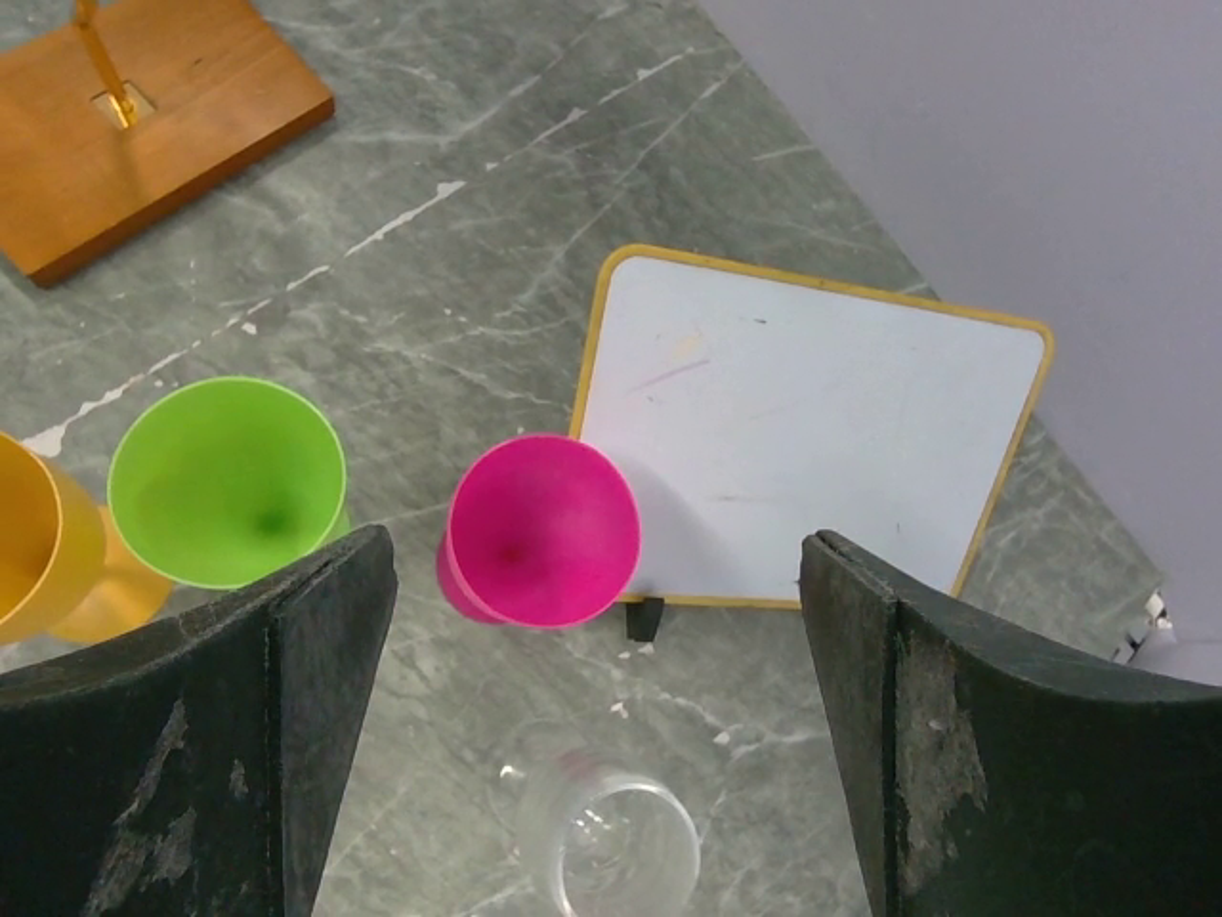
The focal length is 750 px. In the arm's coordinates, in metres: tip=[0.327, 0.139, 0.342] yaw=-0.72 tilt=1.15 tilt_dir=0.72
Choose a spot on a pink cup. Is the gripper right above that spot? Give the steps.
Pink cup: pixel (541, 543)
Where the gripper would land: (488, 595)
Gap right in the picture ≈ 0.035 m
Gap up in the picture ≈ 0.032 m
Picture right, in the arm's axes = (cos(yaw), sin(yaw)) = (cos(-0.72), sin(-0.72)) = (0.752, -0.659)
Picture up, in the arm's axes = (-sin(yaw), cos(yaw)) = (0.659, 0.752)
Move = gap right × picture right + gap up × picture up = 0.035 × (0.752, -0.659) + 0.032 × (0.659, 0.752) = (0.047, 0.001) m
New position = tip + move = (0.327, 0.139) + (0.047, 0.001) = (0.374, 0.140) m
Distance to move = √(0.047² + 0.001²) = 0.047 m
Lined up (within 0.02 m)? 0.047 ≥ 0.02, so no
